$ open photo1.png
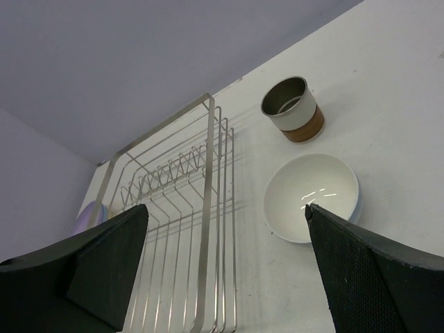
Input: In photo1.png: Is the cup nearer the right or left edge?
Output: right
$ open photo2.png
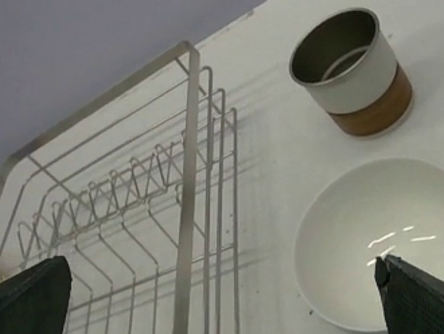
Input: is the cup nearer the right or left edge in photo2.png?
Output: right
